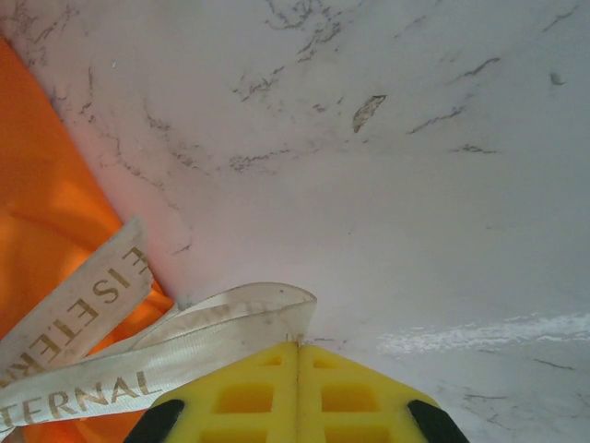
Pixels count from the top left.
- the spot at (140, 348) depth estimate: 0.117 meters
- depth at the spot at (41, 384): 0.118 meters
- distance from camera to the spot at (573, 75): 0.086 meters
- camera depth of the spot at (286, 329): 0.108 meters
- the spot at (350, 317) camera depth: 0.145 meters
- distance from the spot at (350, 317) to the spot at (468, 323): 0.044 meters
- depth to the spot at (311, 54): 0.118 meters
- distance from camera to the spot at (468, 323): 0.120 meters
